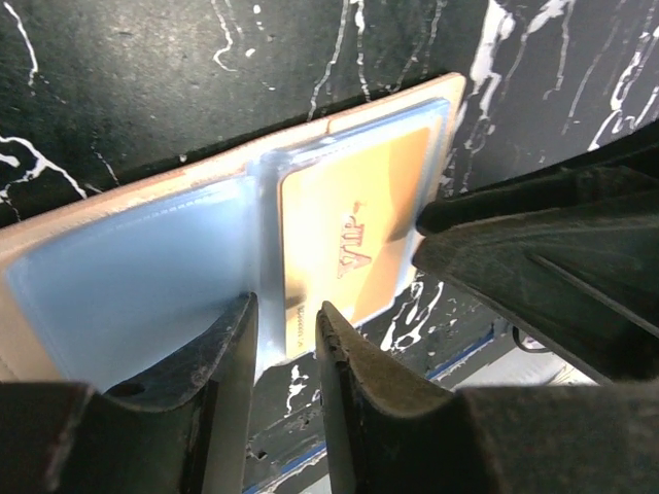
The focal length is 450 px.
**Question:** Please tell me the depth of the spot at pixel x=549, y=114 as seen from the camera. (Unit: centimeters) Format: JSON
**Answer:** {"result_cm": 21.6}

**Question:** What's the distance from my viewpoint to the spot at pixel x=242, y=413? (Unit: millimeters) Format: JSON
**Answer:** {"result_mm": 103}

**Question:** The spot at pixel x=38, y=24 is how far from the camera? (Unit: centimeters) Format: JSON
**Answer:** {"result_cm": 7.3}

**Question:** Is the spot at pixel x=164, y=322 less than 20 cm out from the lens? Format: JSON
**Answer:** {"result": true}

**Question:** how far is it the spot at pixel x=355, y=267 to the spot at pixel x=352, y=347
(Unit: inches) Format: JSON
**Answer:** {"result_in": 2.9}

